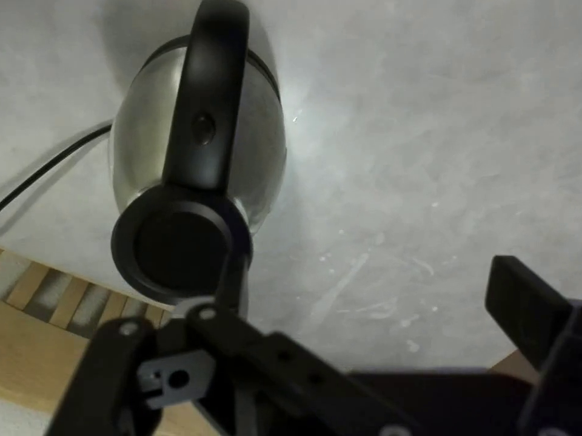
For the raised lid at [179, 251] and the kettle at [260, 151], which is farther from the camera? kettle
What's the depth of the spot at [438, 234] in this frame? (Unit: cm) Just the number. 61.7
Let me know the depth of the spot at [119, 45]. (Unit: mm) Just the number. 448
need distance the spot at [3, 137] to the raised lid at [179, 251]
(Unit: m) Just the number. 0.360
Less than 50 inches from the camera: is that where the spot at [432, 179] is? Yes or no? Yes.
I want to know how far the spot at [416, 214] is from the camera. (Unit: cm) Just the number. 59.4
